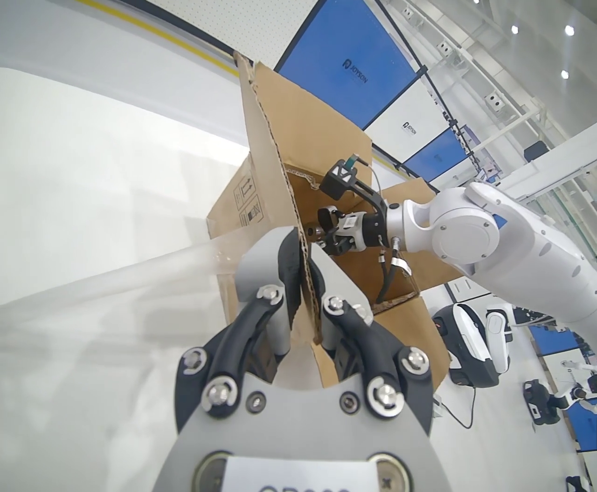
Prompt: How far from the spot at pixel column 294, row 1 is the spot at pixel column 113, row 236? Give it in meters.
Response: 2.351 m

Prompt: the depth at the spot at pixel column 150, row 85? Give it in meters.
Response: 1.269 m

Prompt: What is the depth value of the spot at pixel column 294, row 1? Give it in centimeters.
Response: 163.0 cm

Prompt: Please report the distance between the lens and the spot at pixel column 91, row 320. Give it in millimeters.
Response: 233 mm

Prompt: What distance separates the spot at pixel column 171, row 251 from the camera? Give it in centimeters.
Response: 32.3 cm

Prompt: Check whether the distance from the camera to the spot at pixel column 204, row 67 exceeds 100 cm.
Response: yes

